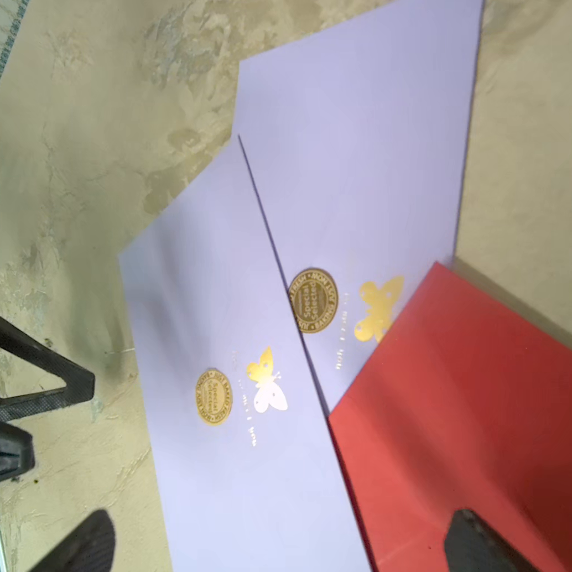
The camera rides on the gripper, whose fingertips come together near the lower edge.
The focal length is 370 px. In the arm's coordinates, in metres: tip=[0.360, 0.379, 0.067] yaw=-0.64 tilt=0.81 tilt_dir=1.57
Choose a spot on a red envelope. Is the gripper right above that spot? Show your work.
Red envelope: pixel (559, 436)
Where the gripper would land: (353, 496)
Error right in the image ≈ 0.063 m
Error up in the image ≈ 0.024 m
Image right, in the arm's axes = (cos(yaw), sin(yaw)) = (cos(-0.64), sin(-0.64)) = (0.802, -0.597)
Image up, in the arm's axes = (-sin(yaw), cos(yaw)) = (0.597, 0.802)
Move = error right × image right + error up × image up = 0.063 × (0.802, -0.597) + 0.024 × (0.597, 0.802) = (0.065, -0.018) m
New position = tip + move = (0.360, 0.379) + (0.065, -0.018) = (0.425, 0.361) m
Distance to move = √(0.065² + (-0.018)²) = 0.067 m
Lined up (within 0.02 m)? 0.067 ≥ 0.02, so no
